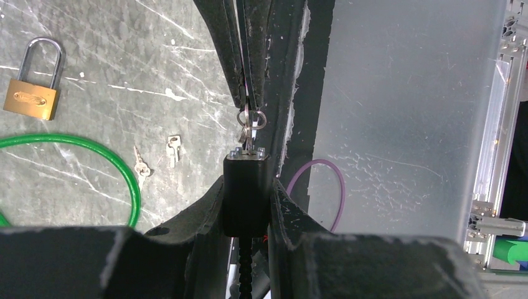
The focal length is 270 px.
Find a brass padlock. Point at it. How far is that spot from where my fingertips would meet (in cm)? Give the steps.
Where the fingertips would meet: pixel (252, 182), depth ≈ 14.9 cm
Brass padlock: pixel (30, 98), depth ≈ 37.4 cm
Forward = object depth − fingertip depth = 37.4 − 14.9 = 22.5 cm
Right of the fingertips ≈ -32.2 cm
Down from the fingertips ≈ -9.2 cm
Total distance = √(forward² + right² + down²) = √(22.5² + (-32.2)² + (-9.2)²) = 40.3 cm
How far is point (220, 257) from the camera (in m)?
0.106
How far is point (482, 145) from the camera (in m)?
0.575
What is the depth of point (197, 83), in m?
0.436
